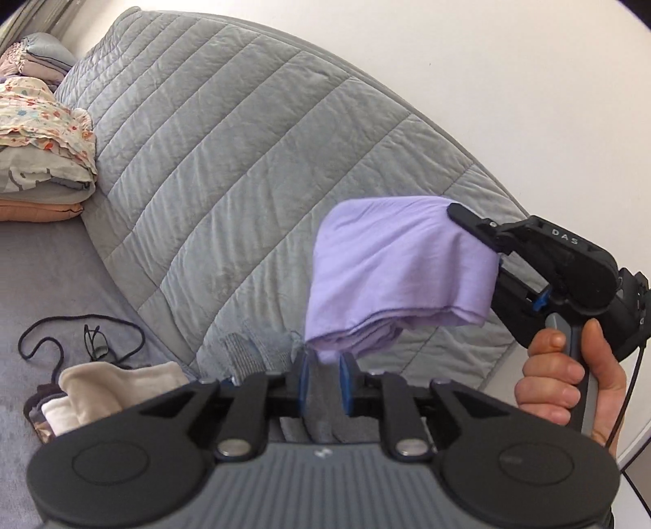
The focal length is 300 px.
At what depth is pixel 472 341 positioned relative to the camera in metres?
0.419

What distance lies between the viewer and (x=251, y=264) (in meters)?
0.472

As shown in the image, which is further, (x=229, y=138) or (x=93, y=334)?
(x=229, y=138)

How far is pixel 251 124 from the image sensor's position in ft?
1.651

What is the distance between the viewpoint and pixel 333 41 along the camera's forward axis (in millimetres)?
540

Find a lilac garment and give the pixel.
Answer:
(391, 265)

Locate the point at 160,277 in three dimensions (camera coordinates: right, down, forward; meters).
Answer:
(-0.306, -0.016, 0.515)

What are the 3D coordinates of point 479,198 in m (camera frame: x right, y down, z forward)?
(0.252, -0.142, 0.429)

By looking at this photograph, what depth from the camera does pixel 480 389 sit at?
42.0 centimetres

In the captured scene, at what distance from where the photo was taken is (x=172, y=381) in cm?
39.1

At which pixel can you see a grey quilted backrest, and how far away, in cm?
(244, 163), 49.7 cm

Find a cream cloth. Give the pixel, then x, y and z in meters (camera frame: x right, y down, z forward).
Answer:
(110, 387), at (-0.241, 0.114, 0.268)

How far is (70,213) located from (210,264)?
1.417 feet

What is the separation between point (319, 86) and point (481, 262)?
46.8 centimetres

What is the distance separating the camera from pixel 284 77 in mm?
501

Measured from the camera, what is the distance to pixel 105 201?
0.547 metres

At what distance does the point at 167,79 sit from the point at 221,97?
0.226 metres

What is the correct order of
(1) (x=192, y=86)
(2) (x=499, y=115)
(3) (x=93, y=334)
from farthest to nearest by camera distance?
(1) (x=192, y=86)
(2) (x=499, y=115)
(3) (x=93, y=334)

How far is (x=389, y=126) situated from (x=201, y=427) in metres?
0.523

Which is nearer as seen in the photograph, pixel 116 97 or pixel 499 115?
pixel 499 115
